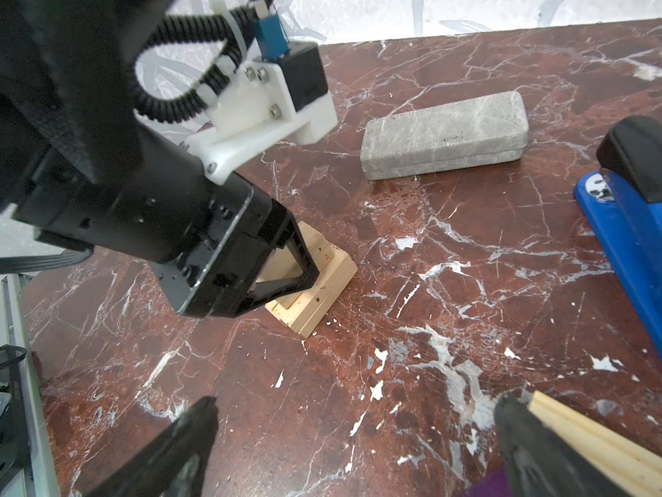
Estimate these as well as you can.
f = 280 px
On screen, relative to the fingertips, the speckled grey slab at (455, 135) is higher.
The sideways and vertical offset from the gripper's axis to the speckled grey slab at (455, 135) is 10 cm to the right and 6 cm up.
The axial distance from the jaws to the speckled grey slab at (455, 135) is 23 cm.
